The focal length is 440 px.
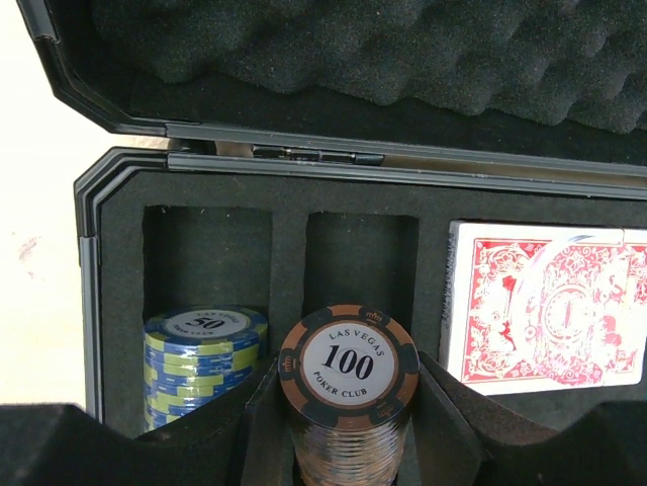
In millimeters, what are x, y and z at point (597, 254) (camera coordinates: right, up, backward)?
(103, -4, -157)

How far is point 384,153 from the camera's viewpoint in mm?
144

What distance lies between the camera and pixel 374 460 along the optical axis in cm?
10.7

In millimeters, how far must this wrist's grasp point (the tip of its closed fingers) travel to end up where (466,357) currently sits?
46

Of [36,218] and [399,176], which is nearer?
[399,176]

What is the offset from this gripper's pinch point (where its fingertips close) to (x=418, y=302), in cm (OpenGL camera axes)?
(2.6, 1.6, -1.3)

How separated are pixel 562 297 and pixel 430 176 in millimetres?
69

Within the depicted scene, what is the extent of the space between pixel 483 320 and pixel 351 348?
0.230 ft

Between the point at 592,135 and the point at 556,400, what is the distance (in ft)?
0.349

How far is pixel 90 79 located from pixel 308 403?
9.9 centimetres

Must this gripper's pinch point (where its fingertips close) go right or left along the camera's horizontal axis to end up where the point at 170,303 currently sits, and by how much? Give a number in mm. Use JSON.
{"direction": "left", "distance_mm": 64}

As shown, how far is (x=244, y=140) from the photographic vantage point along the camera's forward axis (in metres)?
0.136

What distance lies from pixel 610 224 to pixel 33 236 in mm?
231

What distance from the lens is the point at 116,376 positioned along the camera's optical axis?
0.472 feet

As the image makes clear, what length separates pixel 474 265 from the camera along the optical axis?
0.153 metres

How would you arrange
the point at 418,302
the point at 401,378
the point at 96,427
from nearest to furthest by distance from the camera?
the point at 96,427 → the point at 401,378 → the point at 418,302

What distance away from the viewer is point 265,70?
13.6cm

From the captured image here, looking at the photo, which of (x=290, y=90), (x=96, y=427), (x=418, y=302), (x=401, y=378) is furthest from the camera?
(x=418, y=302)

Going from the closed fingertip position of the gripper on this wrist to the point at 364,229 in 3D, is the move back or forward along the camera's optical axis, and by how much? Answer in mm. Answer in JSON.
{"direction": "forward", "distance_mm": 27}

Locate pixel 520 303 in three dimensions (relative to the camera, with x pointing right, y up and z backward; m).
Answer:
(0.073, -0.022, -0.157)

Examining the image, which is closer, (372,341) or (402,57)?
(372,341)

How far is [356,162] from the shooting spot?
0.479 feet

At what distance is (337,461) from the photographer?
4.16 inches

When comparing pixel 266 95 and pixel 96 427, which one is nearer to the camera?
pixel 96 427

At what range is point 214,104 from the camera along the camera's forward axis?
13.4 centimetres

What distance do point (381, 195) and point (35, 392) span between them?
0.168 meters

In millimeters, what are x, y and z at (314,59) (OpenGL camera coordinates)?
(-2, 56, -136)
